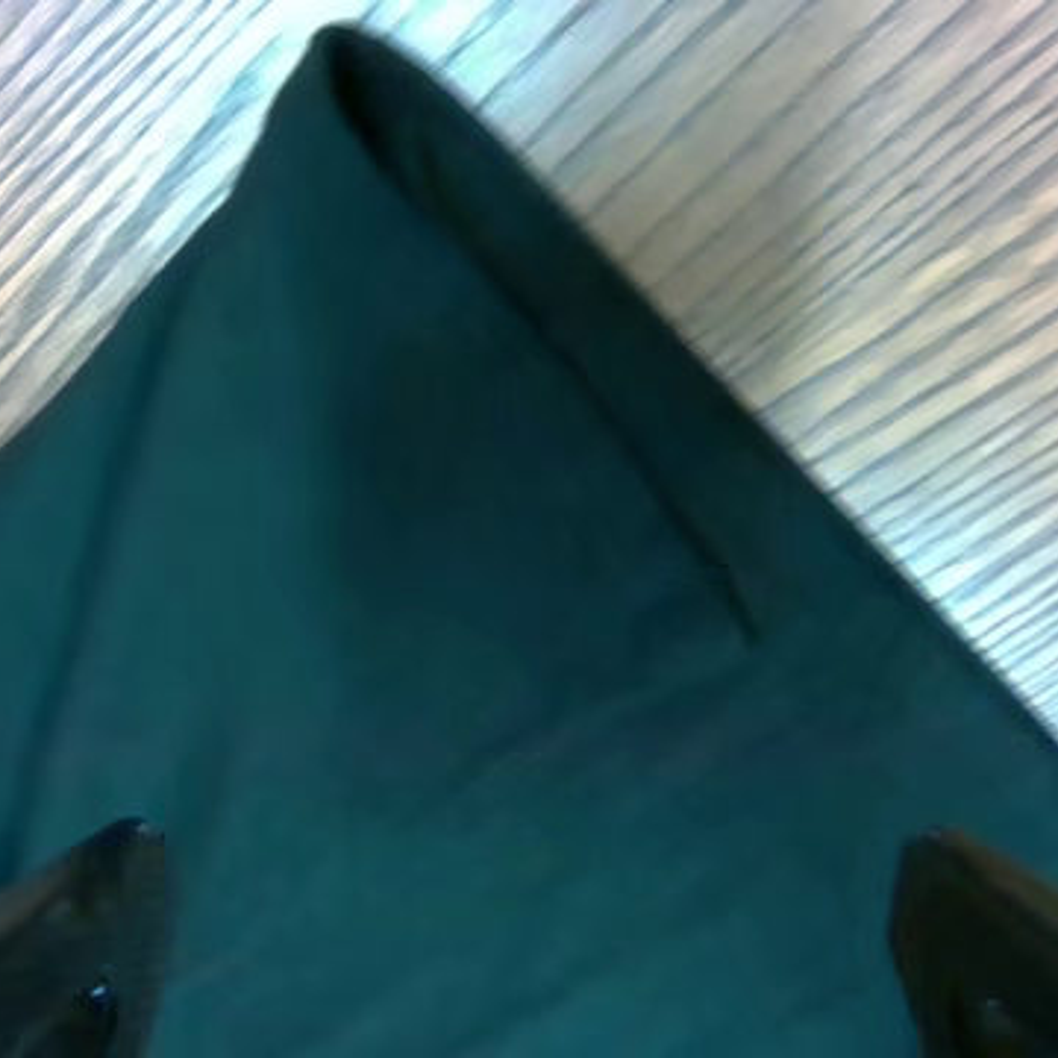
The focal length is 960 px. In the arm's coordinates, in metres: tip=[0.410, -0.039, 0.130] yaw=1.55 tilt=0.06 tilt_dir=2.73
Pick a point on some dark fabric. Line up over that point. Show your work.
Dark fabric: pixel (395, 601)
Spot straight below the gripper: (523, 463)
Error right in the image ≈ -0.031 m
Error up in the image ≈ -0.035 m
Image right, in the arm's axes = (cos(yaw), sin(yaw)) = (cos(1.55), sin(1.55)) = (0.021, 1.000)
Image up, in the arm's axes = (-sin(yaw), cos(yaw)) = (-1.000, 0.021)
Move = error right × image right + error up × image up = -0.031 × (0.021, 1.000) + (-0.035) × (-1.000, 0.021) = (0.034, -0.032) m
Goal = tip + move = (0.410, -0.039) + (0.034, -0.032) = (0.444, -0.071) m
Distance to move = √(0.034² + (-0.032)²) = 0.047 m
Lined up before the move (within 0.02 m)? 0.047 ≥ 0.02, so no
